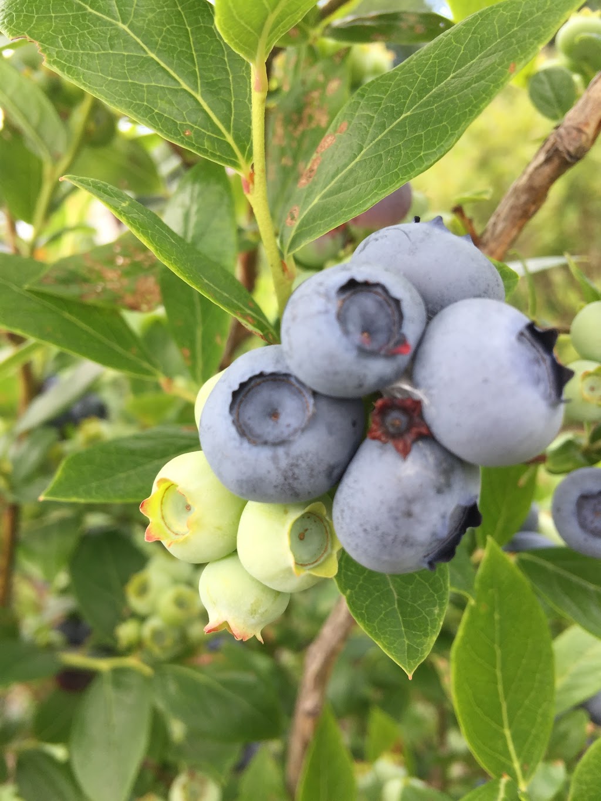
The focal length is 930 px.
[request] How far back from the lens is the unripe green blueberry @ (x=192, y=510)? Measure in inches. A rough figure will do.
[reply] 4 in
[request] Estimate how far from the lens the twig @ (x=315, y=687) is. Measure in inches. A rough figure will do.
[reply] 6 in
